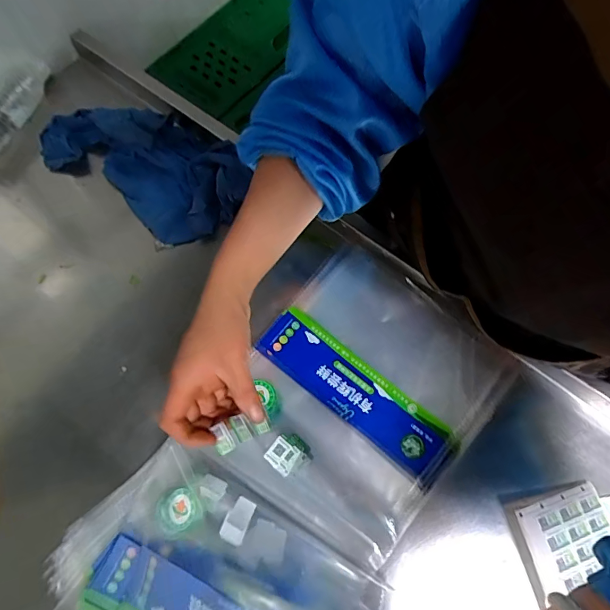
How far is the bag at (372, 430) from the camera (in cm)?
50.4
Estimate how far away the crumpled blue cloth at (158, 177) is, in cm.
59.2
